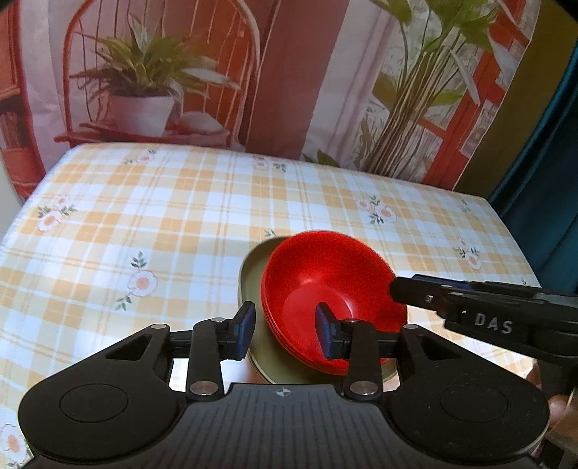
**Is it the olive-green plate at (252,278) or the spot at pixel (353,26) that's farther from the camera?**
The spot at pixel (353,26)

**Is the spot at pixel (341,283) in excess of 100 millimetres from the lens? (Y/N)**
Y

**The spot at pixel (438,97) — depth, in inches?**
16.9 inches

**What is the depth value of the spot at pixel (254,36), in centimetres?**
35.8 centimetres

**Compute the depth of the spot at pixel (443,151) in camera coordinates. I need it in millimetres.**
522 millimetres

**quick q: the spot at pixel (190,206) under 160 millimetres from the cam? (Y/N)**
N

